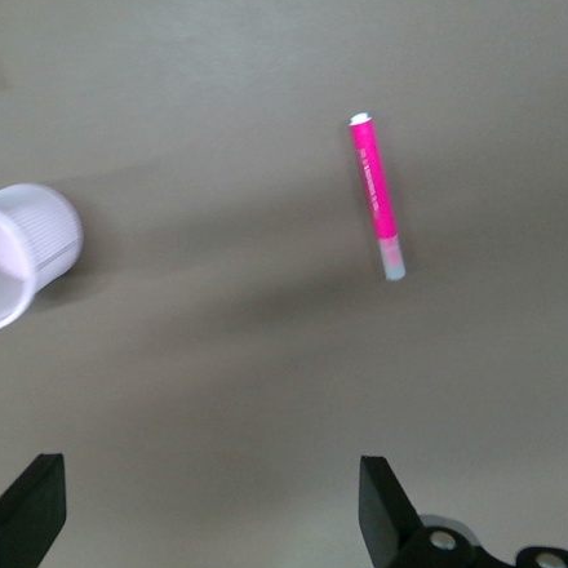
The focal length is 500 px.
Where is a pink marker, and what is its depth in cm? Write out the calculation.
Position in the image: (365, 146)
Opposite edges: (358, 114), (397, 279)
Span in the image = √((397 - 358)² + (279 - 114)²) = 170 px
Actual span ≈ 13.5 cm
Depth = focal length × actual span / span in the image = 500 × 13.5 / 170 = 39.7 cm
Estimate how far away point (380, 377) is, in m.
0.444
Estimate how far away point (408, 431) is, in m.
0.462
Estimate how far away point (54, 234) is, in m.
0.360
